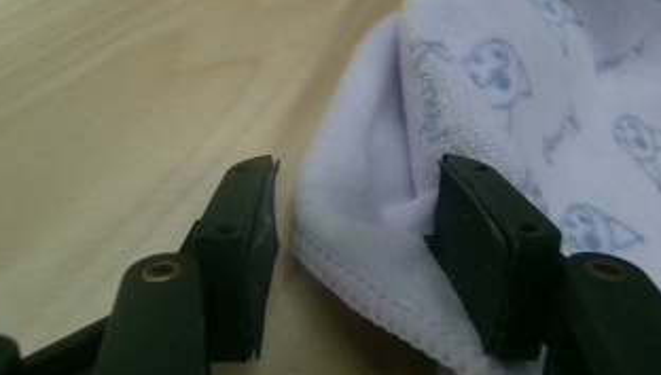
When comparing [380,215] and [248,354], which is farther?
[380,215]

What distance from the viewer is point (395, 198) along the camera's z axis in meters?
0.112

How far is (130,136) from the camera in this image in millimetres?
119

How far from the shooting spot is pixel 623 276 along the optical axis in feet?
0.227

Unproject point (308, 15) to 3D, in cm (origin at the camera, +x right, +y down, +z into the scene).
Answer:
(-0.8, -6.0, 15.8)

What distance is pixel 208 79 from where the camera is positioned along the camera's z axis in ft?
0.439

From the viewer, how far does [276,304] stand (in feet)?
0.324

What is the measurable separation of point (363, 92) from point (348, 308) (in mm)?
57

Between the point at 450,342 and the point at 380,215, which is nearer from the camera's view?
the point at 450,342

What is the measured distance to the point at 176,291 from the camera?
0.214 feet

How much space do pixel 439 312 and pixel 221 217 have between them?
1.68 inches

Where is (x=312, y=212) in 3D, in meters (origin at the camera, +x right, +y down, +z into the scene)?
(-0.004, 0.005, 0.096)

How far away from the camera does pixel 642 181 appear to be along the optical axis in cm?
14.9

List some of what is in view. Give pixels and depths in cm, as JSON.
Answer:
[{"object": "stitched hem", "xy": [363, 280], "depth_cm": 8.8}]

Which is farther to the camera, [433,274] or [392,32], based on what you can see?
[392,32]

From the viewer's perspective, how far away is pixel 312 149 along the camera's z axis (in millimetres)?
107

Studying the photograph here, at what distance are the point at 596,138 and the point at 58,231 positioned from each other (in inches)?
6.35

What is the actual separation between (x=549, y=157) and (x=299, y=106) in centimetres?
7.5
